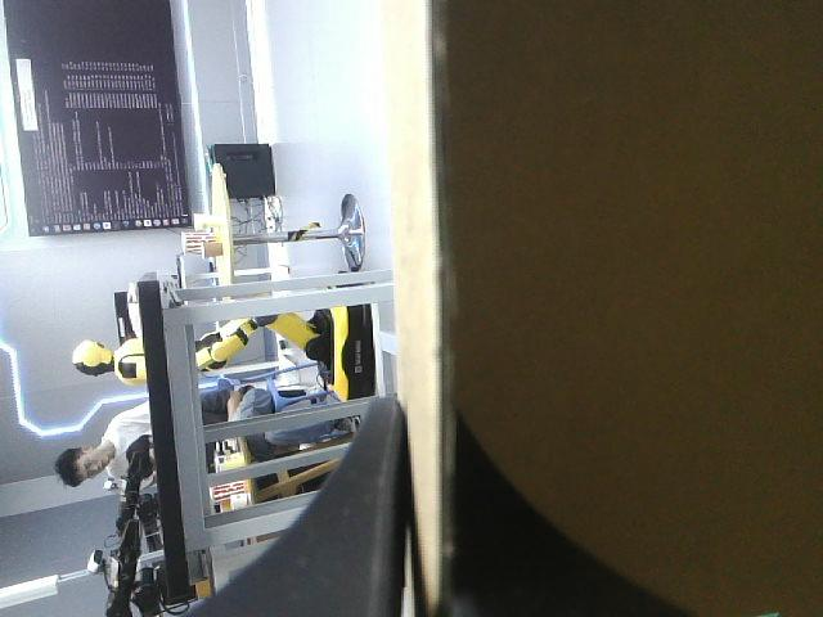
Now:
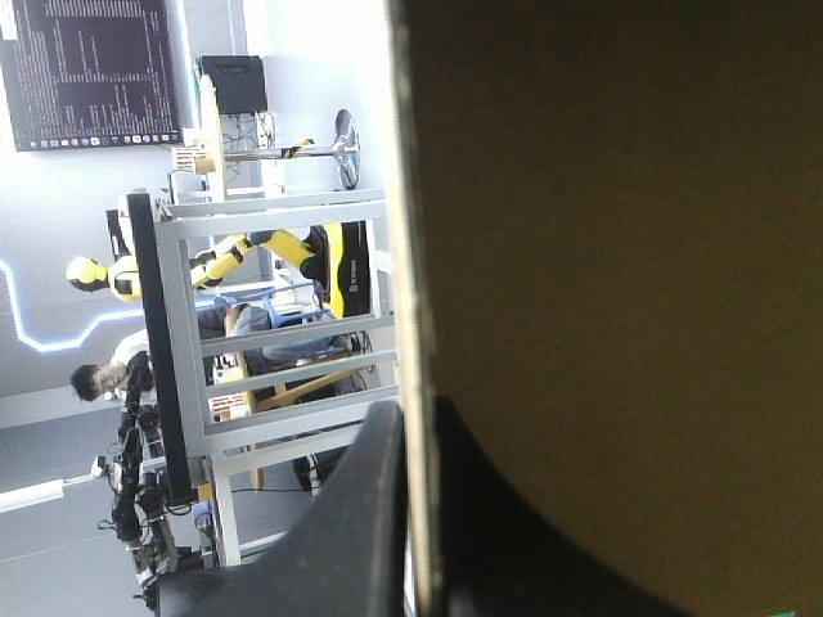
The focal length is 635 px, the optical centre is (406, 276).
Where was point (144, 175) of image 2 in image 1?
[154, 258]
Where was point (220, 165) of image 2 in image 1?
[228, 248]
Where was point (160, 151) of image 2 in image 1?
[170, 234]
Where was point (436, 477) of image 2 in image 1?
on the gripper
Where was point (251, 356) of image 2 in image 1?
[253, 441]
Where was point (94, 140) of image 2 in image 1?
[106, 225]
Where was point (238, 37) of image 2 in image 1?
[249, 127]
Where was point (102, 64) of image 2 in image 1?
[117, 153]
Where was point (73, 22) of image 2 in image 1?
[92, 113]
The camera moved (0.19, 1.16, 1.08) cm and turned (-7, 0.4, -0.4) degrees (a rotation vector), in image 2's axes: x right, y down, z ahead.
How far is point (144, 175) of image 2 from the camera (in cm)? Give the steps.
Same point in image 1: (154, 258)
Lens distortion: small
With the camera's turn undone = (154, 258) rotated by (7, -0.4, 0.4) degrees = (146, 178)
Parallax in y = 178 − 175 = 3 px, too small to triangulate
Estimated depth ≈ 527.8 cm
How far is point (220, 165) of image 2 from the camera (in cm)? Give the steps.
Same point in image 1: (228, 248)
Lens distortion: small
With the camera's turn undone = (228, 248) rotated by (7, -0.4, 0.4) degrees = (221, 168)
Parallax in y = 168 − 165 = 3 px, too small to triangulate
Estimated depth ≈ 342.4 cm
